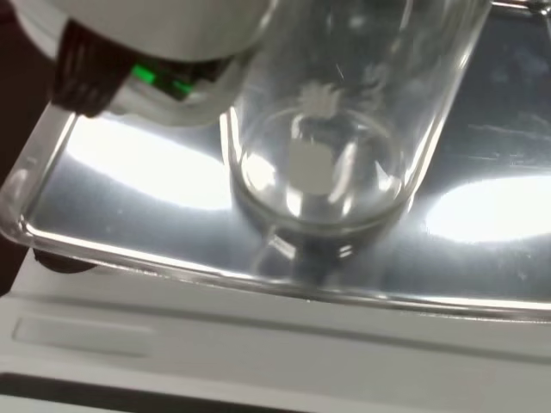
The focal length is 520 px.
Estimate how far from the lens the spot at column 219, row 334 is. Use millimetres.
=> Approx. 153 millimetres
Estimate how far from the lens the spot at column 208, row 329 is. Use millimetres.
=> Approx. 153 millimetres
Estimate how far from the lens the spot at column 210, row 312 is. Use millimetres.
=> Approx. 157 millimetres
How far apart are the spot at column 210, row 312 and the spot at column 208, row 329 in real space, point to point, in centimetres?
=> Approx. 0.5 centimetres
